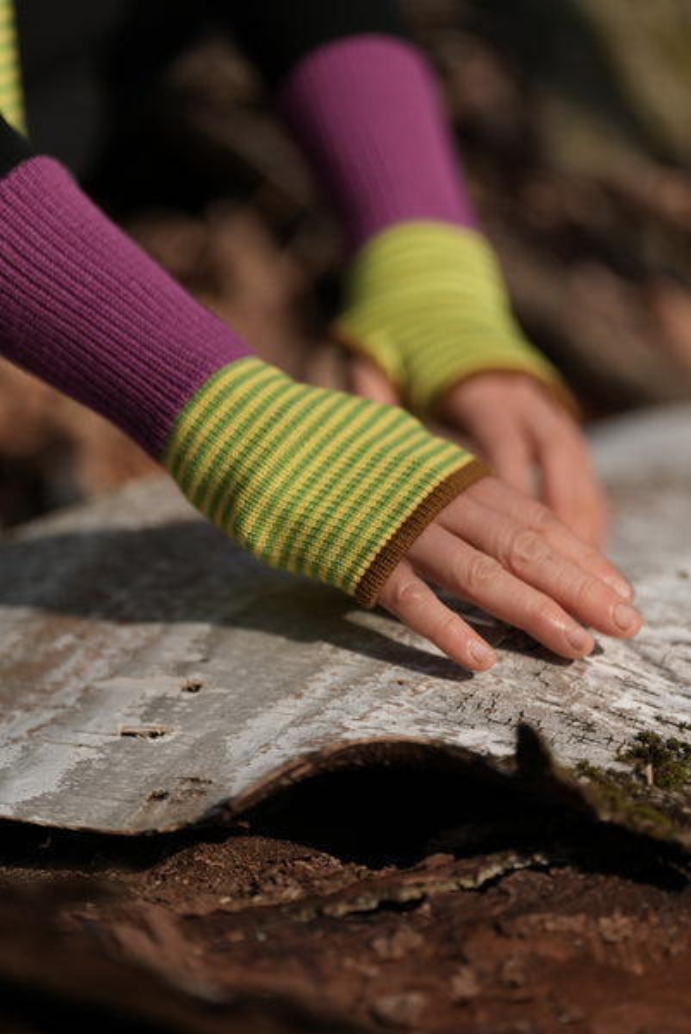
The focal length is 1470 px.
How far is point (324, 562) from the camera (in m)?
0.55
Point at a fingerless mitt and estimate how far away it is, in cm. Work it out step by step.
Position in the image: (435, 312)
Edges: (355, 257), (569, 404)
Span in the image = √((569 - 355)² + (404 - 257)²) = 260 px
Actual span ≈ 13.1 cm
Distance from the camera = focal length · actual span / span in the image = 1470 · 13.1 / 260 = 74.1 cm
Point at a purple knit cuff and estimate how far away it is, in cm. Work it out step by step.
Position in the image: (376, 135)
Edges: (324, 45), (423, 218)
Span in the image = √((423 - 324)² + (218 - 45)²) = 199 px
Actual span ≈ 10.6 cm
Distance from the camera = focal length · actual span / span in the image = 1470 · 10.6 / 199 = 78.3 cm
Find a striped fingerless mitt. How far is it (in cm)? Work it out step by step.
Position in the image: (311, 474)
Edges: (173, 426), (435, 512)
Span in the image = √((435 - 173)² + (512 - 426)²) = 276 px
Actual span ≈ 10.4 cm
Distance from the camera = focal length · actual span / span in the image = 1470 · 10.4 / 276 = 55.4 cm
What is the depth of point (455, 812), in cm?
50.2
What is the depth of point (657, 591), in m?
0.60
